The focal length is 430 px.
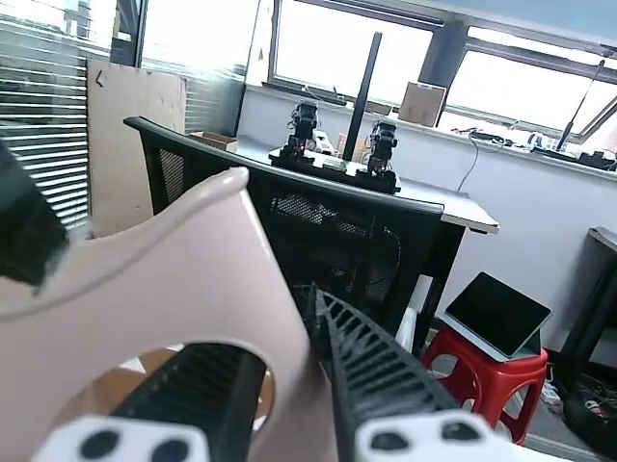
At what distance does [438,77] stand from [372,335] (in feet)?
6.550

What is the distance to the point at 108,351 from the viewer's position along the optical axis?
0.117 meters

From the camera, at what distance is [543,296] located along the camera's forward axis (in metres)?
2.015

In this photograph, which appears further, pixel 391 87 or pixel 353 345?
pixel 391 87

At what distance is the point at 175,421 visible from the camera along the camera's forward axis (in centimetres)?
9.8

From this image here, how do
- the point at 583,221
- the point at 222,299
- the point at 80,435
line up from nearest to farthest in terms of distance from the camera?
the point at 80,435, the point at 222,299, the point at 583,221

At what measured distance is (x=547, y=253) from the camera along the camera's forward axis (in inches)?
77.00

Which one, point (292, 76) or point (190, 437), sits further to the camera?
point (292, 76)

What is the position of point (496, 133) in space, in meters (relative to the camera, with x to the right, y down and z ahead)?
(0.799, -0.439, 1.952)

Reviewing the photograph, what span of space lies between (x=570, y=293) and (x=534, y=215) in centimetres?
40.6

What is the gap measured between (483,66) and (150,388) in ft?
6.834

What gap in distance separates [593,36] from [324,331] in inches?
75.29

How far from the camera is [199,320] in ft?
0.393

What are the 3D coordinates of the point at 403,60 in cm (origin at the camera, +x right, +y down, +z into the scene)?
(38.6, -77.0, 195.9)

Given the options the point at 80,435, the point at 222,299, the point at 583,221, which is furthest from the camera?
the point at 583,221

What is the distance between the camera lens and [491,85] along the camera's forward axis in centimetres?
191.1

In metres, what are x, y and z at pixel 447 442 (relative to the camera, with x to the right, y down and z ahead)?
(0.026, 0.042, 0.088)

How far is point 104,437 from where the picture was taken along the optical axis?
0.086m

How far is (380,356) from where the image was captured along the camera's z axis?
12.2 cm

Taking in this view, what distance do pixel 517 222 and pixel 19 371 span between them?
2073mm

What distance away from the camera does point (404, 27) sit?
191.8 centimetres

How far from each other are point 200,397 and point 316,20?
213.4 centimetres

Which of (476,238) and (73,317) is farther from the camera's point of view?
(476,238)
